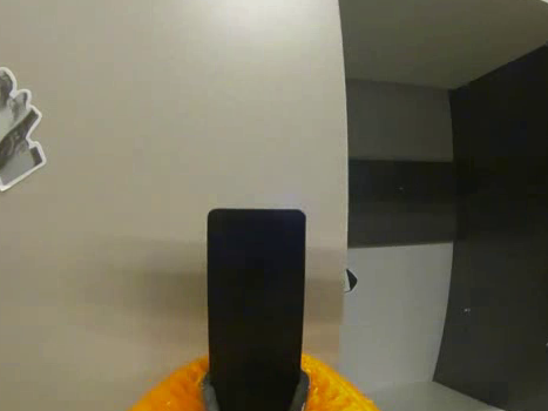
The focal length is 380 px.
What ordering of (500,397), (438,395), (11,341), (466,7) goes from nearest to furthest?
(11,341) < (466,7) < (500,397) < (438,395)

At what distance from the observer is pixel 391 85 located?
43.1 centimetres

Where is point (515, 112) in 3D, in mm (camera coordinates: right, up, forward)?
(247, 104, 314)

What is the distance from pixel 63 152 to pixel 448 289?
47.6cm

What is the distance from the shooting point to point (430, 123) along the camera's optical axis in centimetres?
43.9

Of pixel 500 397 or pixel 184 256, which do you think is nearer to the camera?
pixel 184 256

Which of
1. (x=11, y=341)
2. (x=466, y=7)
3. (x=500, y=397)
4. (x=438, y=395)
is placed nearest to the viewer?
(x=11, y=341)

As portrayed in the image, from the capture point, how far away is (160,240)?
0.454ft

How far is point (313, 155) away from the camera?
0.475 feet

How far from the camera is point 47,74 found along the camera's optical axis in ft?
0.43

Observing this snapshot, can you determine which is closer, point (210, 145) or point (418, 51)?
point (210, 145)

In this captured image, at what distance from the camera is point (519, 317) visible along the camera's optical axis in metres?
0.31

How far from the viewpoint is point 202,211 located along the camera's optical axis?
0.14 m

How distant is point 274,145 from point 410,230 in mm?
352

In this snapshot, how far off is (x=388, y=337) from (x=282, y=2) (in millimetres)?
453

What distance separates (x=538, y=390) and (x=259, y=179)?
0.35m

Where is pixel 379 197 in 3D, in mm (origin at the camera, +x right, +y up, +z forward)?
(127, 10, 439)

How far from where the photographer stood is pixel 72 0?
13.1cm

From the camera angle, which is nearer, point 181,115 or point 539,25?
point 181,115

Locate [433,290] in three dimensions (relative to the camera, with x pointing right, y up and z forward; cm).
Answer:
(21.0, -12.8, 45.2)

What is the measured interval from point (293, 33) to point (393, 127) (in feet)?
1.06

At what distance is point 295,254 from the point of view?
10.7 cm

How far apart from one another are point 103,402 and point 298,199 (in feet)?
0.44
